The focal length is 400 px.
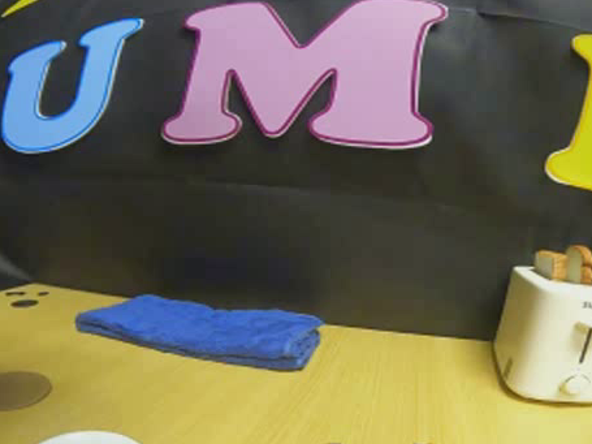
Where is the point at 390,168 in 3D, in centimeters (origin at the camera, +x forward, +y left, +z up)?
(49.4, -11.7, 8.1)

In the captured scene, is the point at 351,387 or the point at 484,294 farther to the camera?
the point at 484,294

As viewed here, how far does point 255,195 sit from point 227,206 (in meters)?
0.05

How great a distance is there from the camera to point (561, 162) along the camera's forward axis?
0.43 meters

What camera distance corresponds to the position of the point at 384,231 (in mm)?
512

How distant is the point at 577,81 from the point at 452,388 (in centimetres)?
49.3

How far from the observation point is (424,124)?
0.47 m

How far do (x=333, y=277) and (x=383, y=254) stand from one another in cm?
7.8

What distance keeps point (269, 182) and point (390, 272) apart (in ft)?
0.71

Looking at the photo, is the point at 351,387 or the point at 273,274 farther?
the point at 273,274

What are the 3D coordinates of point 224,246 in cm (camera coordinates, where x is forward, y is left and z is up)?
(56.9, 10.4, -3.7)

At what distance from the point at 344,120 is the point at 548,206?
0.971 feet

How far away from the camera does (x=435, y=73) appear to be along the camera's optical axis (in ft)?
1.49

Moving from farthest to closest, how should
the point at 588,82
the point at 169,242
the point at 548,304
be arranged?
the point at 169,242
the point at 588,82
the point at 548,304

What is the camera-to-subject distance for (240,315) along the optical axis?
53.9 centimetres

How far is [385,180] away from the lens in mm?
498

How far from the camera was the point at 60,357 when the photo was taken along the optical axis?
387mm

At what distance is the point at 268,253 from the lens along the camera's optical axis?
1.825 ft

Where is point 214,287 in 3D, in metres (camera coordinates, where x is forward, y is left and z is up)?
(0.588, 0.127, -0.106)

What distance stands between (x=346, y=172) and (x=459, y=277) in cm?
22.1

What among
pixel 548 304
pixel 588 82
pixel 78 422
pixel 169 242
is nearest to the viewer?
pixel 78 422

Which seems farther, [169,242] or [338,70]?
[169,242]

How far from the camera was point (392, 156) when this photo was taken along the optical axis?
49.1 cm
